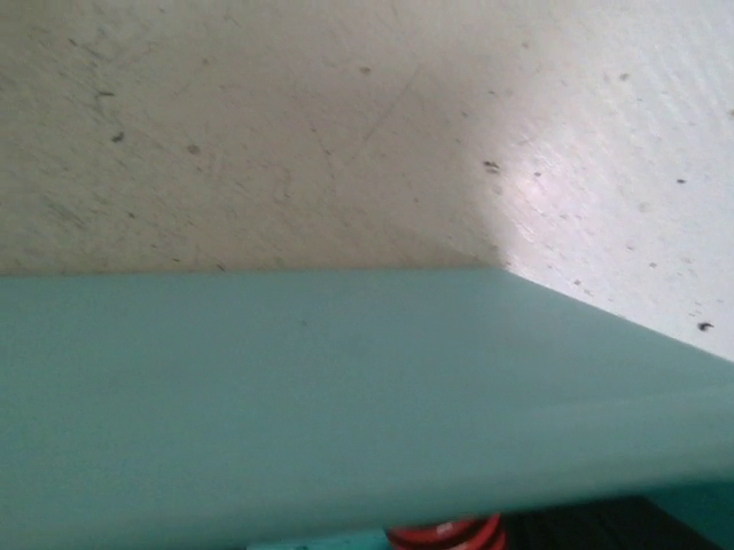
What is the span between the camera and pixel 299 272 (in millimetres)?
97

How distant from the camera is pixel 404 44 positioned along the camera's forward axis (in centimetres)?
8.9

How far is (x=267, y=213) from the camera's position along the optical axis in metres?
0.094

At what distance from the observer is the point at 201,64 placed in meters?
0.083

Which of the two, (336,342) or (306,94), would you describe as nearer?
(336,342)

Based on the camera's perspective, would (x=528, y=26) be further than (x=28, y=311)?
Yes

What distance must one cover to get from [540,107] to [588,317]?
1.93 inches

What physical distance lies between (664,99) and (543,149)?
0.032 metres

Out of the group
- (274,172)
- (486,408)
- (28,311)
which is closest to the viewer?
(486,408)

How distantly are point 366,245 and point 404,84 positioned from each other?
0.114 feet

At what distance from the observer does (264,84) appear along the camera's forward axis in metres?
0.086

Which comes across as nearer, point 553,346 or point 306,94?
point 553,346

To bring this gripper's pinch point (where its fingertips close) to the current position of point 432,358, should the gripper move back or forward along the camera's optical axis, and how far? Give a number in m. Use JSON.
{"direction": "back", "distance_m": 0.034}

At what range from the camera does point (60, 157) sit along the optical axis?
0.084 meters

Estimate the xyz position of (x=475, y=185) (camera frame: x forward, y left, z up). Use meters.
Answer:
(0.101, -0.025, 0.020)

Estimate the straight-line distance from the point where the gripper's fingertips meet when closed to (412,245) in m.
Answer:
0.041

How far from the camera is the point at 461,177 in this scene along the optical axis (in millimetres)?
100

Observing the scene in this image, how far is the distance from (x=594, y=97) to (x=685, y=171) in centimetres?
3.3

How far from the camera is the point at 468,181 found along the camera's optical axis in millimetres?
100

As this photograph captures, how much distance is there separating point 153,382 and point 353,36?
0.072 meters

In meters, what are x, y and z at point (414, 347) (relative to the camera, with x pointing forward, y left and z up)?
(0.064, -0.007, -0.011)

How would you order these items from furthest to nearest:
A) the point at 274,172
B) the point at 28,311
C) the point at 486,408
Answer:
1. the point at 274,172
2. the point at 28,311
3. the point at 486,408

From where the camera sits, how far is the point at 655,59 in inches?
3.94

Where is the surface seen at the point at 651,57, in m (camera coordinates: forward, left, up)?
(0.100, -0.065, 0.049)

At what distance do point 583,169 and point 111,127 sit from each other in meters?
0.102

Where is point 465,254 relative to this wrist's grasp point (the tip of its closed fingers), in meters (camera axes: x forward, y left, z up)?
(0.010, -0.023, 0.037)

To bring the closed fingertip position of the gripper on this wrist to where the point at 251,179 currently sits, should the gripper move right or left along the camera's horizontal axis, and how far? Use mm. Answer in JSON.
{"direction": "left", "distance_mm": 24}
